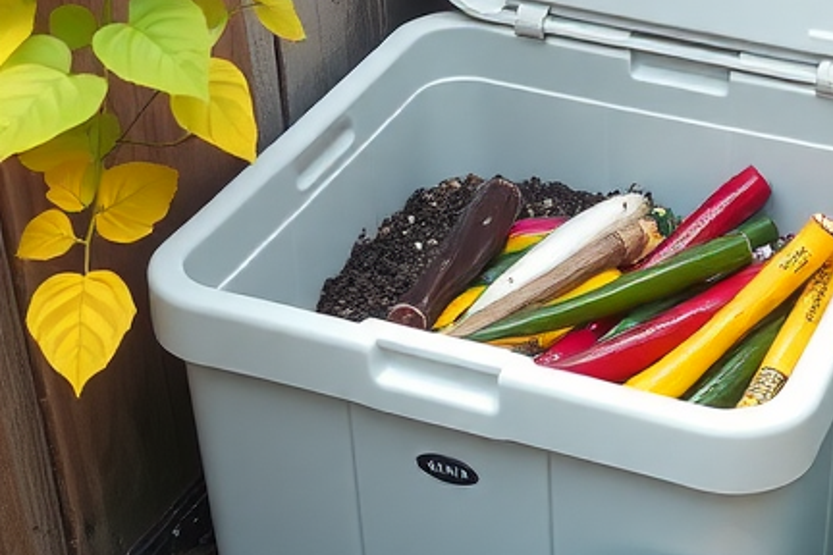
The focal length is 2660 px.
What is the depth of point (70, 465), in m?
2.110
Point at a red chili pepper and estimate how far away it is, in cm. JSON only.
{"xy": [648, 334], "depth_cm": 210.5}
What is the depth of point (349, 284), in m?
2.249
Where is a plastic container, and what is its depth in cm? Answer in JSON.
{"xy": [602, 54], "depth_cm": 231.6}
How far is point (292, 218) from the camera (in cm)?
218.1
